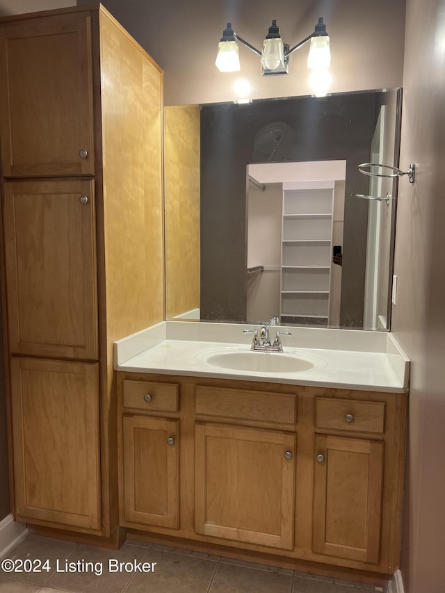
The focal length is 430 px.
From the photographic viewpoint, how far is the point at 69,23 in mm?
1604

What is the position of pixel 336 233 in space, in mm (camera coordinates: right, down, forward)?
(539, -295, 2018)

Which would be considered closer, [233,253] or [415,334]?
[415,334]

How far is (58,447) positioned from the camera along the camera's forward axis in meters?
1.81

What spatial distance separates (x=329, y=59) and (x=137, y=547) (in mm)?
2333

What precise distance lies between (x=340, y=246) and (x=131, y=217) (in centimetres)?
97

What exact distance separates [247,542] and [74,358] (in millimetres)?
1020

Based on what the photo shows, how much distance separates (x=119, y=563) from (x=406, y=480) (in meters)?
1.21

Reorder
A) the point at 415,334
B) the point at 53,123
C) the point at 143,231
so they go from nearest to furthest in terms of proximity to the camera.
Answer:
1. the point at 415,334
2. the point at 53,123
3. the point at 143,231

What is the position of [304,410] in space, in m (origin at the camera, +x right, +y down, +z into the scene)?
(0.31, 0.43, 1.62)

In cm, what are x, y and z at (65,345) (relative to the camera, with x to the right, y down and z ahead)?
(-64, 20, 175)

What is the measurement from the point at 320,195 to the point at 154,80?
0.98 meters

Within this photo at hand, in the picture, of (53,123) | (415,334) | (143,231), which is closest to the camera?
(415,334)

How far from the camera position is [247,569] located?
175 cm

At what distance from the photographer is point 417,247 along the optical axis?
1437 mm

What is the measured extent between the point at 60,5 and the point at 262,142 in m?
1.19

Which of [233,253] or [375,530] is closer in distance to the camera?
[375,530]

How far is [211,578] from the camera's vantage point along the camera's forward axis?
170 cm

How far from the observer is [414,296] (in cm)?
144

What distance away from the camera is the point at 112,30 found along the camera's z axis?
167cm

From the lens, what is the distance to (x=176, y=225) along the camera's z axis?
2.25 meters

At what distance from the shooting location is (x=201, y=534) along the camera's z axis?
177 centimetres

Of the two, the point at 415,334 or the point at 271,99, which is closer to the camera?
the point at 415,334
